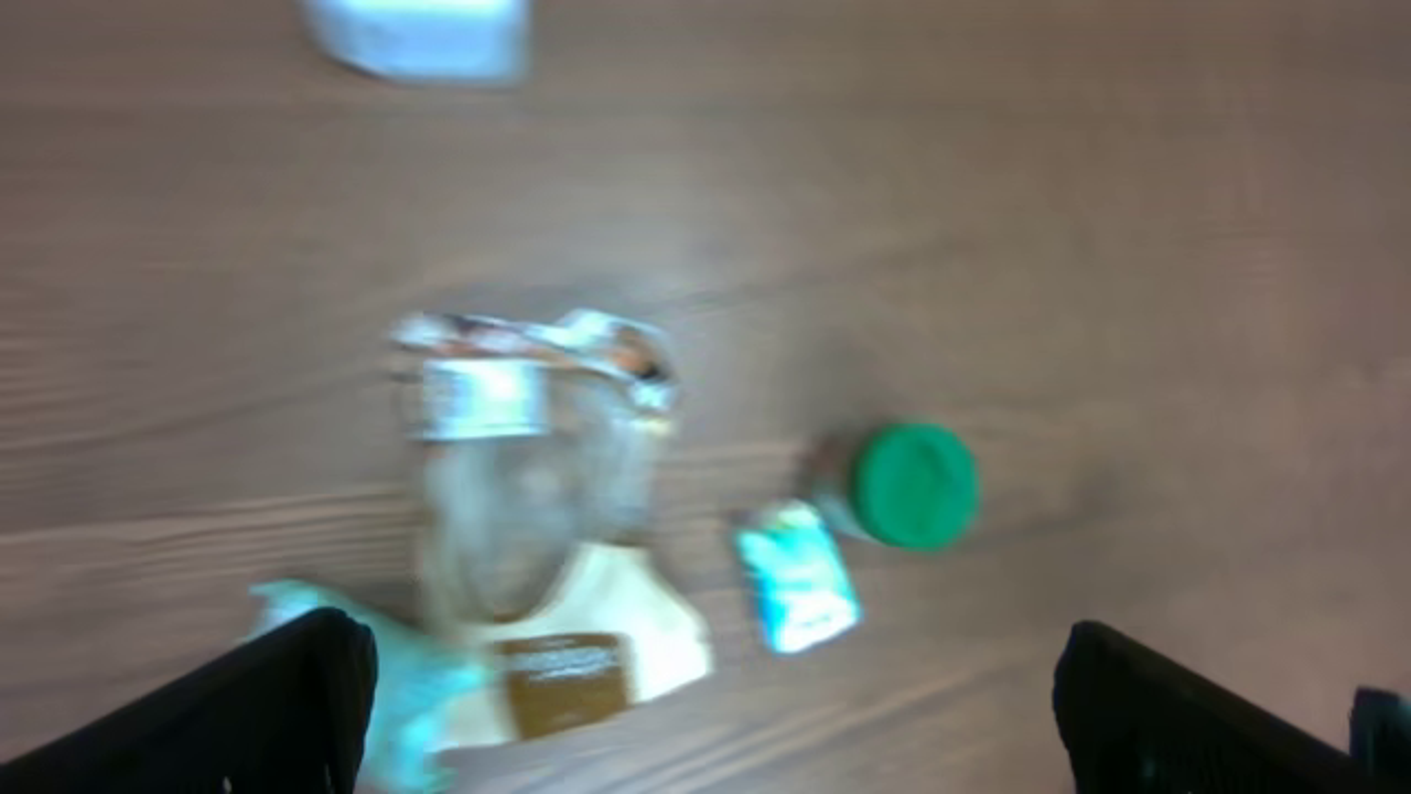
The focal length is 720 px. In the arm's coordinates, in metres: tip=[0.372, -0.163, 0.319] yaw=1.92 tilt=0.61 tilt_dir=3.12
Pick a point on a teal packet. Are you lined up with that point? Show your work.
Teal packet: at (810, 609)
Going straight down, the gripper lands at: (569, 519)
Offset right in the image ≈ 0.137 m
Offset up in the image ≈ -0.052 m
Image right, in the arm's axes = (cos(yaw), sin(yaw)) = (cos(1.92), sin(1.92)) = (-0.342, 0.940)
Image up, in the arm's axes = (-sin(yaw), cos(yaw)) = (-0.940, -0.342)
Move = offset right * image right + offset up * image up = 0.137 * (-0.342, 0.940) + (-0.052) * (-0.940, -0.342) = (0.002, 0.147) m
Goal = tip + move = (0.372, -0.163) + (0.002, 0.147) = (0.374, -0.016) m
Length of the move = sqrt(0.002^2 + 0.147^2) = 0.147 m
Lined up (within 0.02 m)? 0.147 >= 0.02, so no
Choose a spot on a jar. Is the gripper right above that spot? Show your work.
Jar: at (894, 475)
Going straight down, the gripper lands at: (569, 519)
Offset right in the image ≈ 0.159 m
Offset up in the image ≈ 0.024 m
Image right, in the arm's axes = (cos(yaw), sin(yaw)) = (cos(1.92), sin(1.92)) = (-0.342, 0.940)
Image up, in the arm's axes = (-sin(yaw), cos(yaw)) = (-0.940, -0.342)
Move = offset right * image right + offset up * image up = 0.159 * (-0.342, 0.940) + 0.024 * (-0.940, -0.342) = (-0.077, 0.141) m
Goal = tip + move = (0.372, -0.163) + (-0.077, 0.141) = (0.295, -0.022) m
Length of the move = sqrt((-0.077)^2 + 0.141^2) = 0.161 m
Lined up (within 0.02 m)? 0.161 >= 0.02, so no
